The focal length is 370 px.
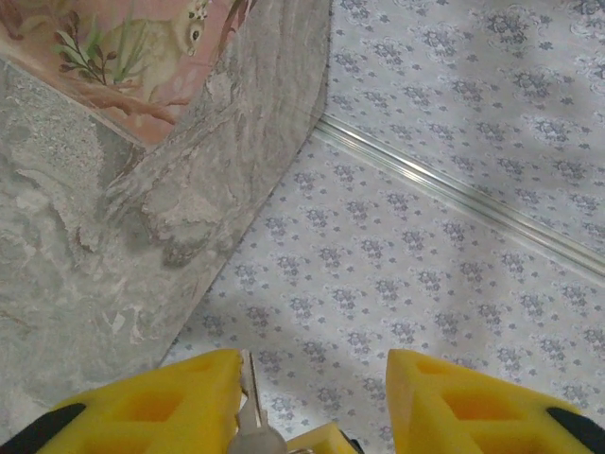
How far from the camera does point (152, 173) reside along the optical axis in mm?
364

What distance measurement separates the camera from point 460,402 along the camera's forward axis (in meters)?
0.072

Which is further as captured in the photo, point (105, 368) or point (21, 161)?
point (105, 368)

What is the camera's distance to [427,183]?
748mm

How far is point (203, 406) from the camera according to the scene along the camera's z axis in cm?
6.3

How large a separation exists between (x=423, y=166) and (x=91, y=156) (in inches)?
24.70

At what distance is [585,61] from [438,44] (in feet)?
0.572

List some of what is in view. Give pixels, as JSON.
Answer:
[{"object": "key", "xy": [248, 402]}]

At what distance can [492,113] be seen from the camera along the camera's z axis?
56.2 centimetres

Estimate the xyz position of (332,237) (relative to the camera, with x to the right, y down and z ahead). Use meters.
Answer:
(0.061, 0.021, 0.717)

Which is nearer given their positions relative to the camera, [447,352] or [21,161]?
[21,161]

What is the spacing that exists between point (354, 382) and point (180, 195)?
434 mm

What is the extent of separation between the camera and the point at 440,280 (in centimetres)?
69.1

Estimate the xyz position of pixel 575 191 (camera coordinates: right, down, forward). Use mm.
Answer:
(459, -59, 612)

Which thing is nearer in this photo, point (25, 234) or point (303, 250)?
point (25, 234)

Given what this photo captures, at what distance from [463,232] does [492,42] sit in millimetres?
358

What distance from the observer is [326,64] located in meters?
0.654

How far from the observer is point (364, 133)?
765 millimetres
